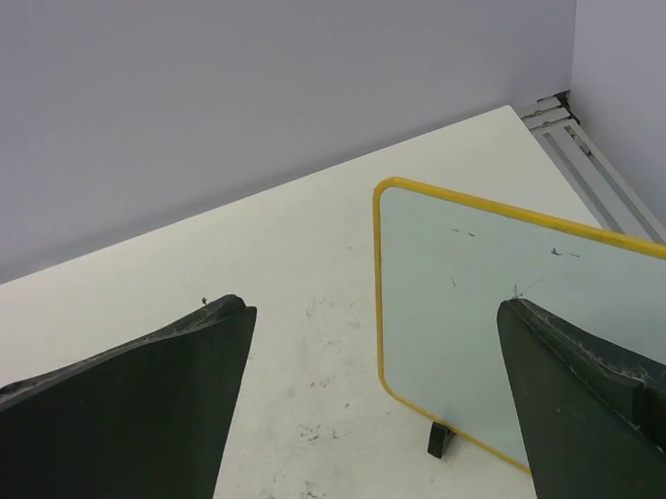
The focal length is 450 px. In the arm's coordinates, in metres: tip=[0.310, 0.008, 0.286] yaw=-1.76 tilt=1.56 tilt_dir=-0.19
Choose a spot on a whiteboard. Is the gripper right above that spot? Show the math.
Whiteboard: at (465, 291)
Spot straight below the gripper: (471, 489)
Offset right in the image ≈ 0.025 m
Offset up in the image ≈ 0.089 m
Image right, in the arm's axes = (cos(yaw), sin(yaw)) = (cos(-1.76), sin(-1.76)) = (-0.188, -0.982)
Image up, in the arm's axes = (-sin(yaw), cos(yaw)) = (0.982, -0.188)
Move = offset right × image right + offset up × image up = 0.025 × (-0.188, -0.982) + 0.089 × (0.982, -0.188) = (0.083, -0.041) m
Target = tip + move = (0.310, 0.008) + (0.083, -0.041) = (0.393, -0.033) m
Length of the move = √(0.083² + (-0.041)²) = 0.093 m
Lined up (within 0.02 m)? 0.093 ≥ 0.02, so no
